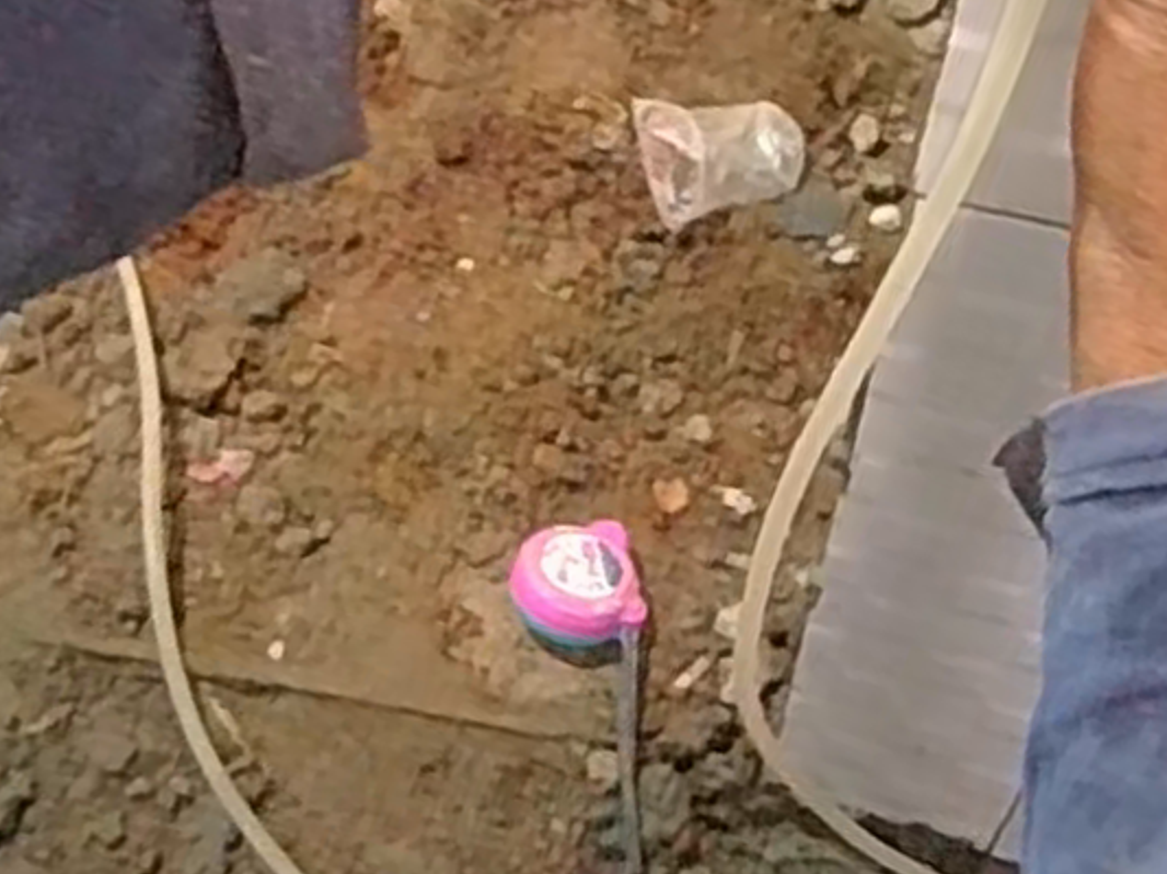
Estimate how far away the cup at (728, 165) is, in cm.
95.6
